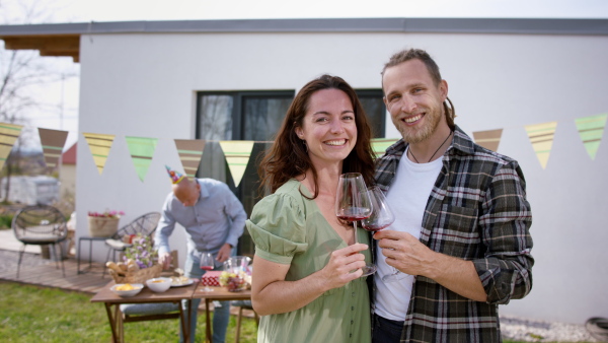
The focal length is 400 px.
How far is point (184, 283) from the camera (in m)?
3.586
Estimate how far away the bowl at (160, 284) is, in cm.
336.1
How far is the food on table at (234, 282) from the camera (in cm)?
339.1
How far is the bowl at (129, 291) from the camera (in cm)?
322.9
